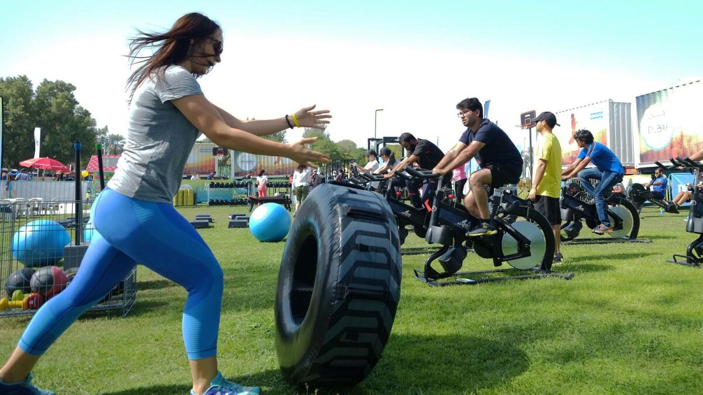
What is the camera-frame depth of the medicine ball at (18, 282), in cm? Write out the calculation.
Edges: (6, 295), (35, 270)
True size across the line of sight ≈ 35.6 cm
Size in the image = √((35 - 6)² + (295 - 270)²) = 38 px
Focal length ≈ 500 px
Depth = focal length × true size / size in the image = 500 × 35.6 / 38 = 468.4 cm
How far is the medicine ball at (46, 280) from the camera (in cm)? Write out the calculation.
Edges: (30, 282), (67, 282)
True size across the line of sight ≈ 33.4 cm
Size in the image = 67 - 30 = 37 px
Depth = focal length × true size / size in the image = 500 × 33.4 / 37 = 451.4 cm
